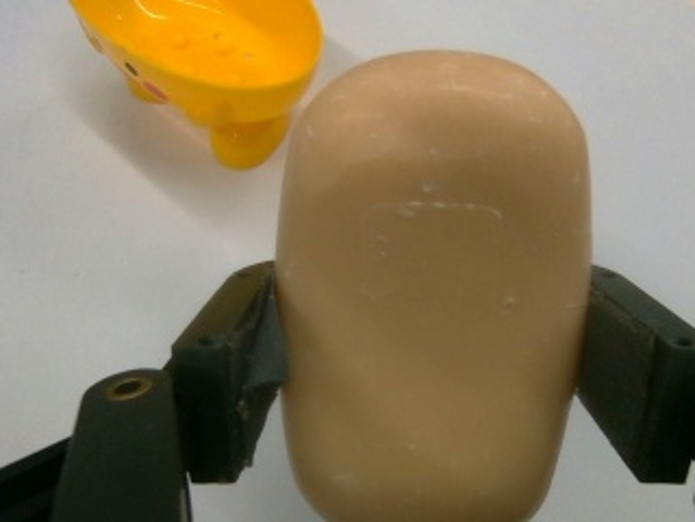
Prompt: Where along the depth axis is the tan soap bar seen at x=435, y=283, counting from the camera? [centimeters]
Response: 7.5 centimeters

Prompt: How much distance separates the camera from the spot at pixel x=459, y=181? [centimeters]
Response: 7.1 centimeters

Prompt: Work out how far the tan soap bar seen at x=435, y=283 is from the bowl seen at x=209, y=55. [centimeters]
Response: 19.4 centimeters

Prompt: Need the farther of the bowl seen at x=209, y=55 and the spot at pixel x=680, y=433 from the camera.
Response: the bowl seen at x=209, y=55

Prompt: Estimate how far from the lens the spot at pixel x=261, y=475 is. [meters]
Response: 0.161 meters

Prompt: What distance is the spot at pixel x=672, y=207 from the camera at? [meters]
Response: 0.215 meters

